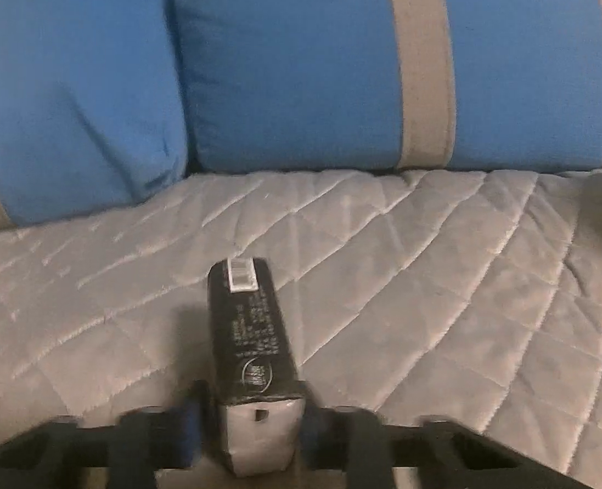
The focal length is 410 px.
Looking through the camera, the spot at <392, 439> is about 87 millimetres away.
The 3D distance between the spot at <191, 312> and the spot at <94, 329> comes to 54 millimetres.
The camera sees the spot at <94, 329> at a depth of 192 millimetres.
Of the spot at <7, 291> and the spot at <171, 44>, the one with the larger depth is the spot at <171, 44>.
